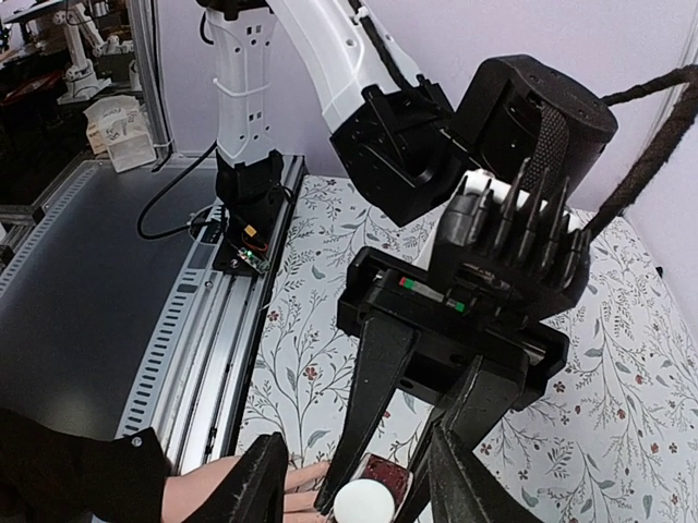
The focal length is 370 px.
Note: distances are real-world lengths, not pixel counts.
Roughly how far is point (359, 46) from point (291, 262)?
1.144ft

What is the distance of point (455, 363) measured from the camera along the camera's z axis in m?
0.139

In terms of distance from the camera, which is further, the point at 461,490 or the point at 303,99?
the point at 303,99

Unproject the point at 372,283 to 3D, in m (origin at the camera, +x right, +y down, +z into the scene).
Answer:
(0.009, 0.010, 0.147)

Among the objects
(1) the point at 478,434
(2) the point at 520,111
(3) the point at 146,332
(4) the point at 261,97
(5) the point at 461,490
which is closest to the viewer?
(5) the point at 461,490

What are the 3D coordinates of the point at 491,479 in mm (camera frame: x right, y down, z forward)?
(30, 47, 66)

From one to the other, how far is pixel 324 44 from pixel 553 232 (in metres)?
0.216

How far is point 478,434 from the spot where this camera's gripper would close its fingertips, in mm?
50

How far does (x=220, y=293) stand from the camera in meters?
0.476

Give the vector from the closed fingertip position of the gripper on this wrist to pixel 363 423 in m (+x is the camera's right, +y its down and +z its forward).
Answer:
(0.003, 0.005, 0.028)

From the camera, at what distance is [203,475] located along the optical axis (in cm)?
28.8

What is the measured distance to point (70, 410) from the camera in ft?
1.093

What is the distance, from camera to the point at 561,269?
65mm

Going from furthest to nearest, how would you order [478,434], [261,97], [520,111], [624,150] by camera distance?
[624,150], [261,97], [520,111], [478,434]

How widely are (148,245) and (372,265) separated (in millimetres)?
496

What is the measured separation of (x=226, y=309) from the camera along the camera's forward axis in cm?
45.8

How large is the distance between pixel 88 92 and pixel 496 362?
1361 mm

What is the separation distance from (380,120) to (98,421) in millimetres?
427

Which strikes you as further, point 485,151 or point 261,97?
point 261,97

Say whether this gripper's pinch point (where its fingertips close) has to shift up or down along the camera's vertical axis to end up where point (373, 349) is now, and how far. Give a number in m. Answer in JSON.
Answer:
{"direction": "up", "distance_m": 0.020}

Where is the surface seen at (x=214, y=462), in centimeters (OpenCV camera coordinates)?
(-13.0, 19.5, 30.4)

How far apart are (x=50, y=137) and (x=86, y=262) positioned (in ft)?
8.943

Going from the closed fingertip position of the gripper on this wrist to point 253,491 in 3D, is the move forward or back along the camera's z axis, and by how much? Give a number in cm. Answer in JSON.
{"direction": "back", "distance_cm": 2.9}

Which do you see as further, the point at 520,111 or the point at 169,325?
the point at 169,325

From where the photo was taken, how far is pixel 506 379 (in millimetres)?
121

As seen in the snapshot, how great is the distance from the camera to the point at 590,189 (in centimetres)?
70.6

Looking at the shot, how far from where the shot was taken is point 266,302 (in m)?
0.475
